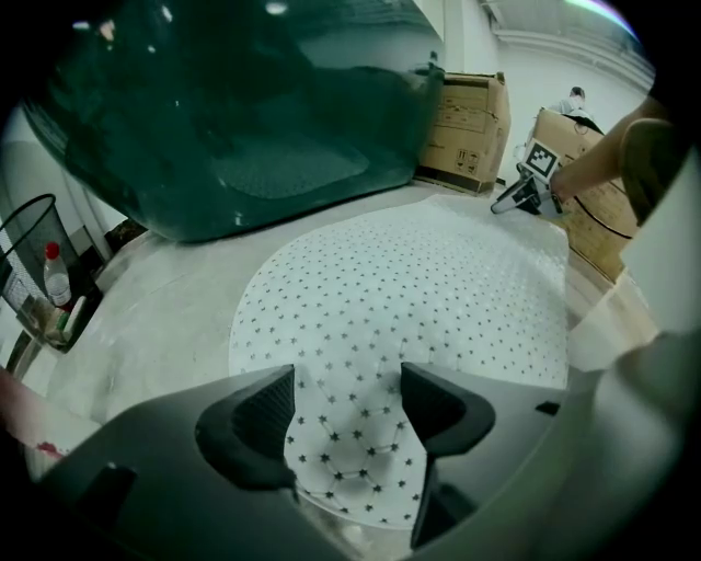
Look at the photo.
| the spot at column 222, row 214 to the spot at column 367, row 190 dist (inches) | 13.6 |
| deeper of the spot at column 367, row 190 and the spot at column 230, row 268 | spot at column 367, row 190 |
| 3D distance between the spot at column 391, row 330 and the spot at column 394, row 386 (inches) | 1.7 |
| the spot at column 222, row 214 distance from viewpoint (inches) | 8.7 |
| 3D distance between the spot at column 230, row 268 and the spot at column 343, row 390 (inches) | 8.0 |
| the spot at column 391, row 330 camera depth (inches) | 5.0 |
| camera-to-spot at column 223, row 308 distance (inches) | 5.8 |
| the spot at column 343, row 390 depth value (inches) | 4.1 |
